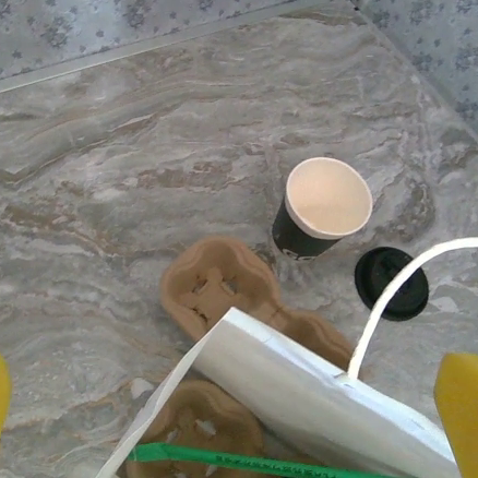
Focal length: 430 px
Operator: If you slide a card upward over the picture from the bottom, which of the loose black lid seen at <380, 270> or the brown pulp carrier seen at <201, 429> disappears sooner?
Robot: the brown pulp carrier
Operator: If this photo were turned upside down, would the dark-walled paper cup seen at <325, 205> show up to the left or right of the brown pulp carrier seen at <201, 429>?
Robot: left
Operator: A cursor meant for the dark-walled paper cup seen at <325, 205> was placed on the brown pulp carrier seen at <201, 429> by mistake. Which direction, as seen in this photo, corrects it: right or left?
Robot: right
